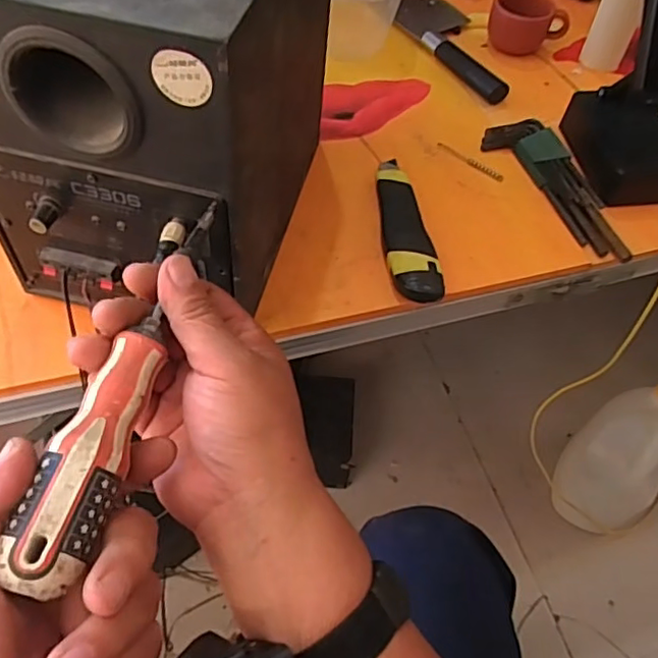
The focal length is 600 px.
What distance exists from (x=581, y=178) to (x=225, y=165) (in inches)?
14.37

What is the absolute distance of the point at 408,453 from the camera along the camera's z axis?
3.188 feet

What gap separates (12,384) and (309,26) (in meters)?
0.30

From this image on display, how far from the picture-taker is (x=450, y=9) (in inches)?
27.76

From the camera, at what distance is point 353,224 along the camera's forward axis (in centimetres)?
50.9

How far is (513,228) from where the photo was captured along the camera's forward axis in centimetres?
52.3

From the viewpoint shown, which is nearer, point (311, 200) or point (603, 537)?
point (311, 200)

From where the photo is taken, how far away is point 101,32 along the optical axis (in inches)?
10.31

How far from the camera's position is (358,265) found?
485mm

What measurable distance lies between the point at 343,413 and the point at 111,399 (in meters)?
0.66

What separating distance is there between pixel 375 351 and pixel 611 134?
0.61m

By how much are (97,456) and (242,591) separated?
89mm

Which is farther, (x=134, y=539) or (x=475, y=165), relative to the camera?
(x=475, y=165)

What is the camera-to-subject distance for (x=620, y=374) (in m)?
1.26

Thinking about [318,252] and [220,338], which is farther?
[318,252]

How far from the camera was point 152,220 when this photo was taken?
34.8 cm

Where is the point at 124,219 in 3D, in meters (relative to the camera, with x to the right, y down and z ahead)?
(-0.120, -0.064, 0.355)

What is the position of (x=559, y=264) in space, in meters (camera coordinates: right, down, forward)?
(0.192, -0.054, 0.502)

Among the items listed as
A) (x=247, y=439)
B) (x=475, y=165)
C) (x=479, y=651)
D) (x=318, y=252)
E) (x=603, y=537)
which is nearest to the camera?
(x=247, y=439)

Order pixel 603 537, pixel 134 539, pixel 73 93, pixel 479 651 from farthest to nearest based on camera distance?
pixel 603 537 > pixel 479 651 > pixel 73 93 > pixel 134 539

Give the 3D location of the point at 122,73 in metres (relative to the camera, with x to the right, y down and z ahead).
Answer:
(-0.094, -0.117, 0.276)

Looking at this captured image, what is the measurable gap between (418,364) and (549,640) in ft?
1.51

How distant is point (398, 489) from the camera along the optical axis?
92.9 centimetres
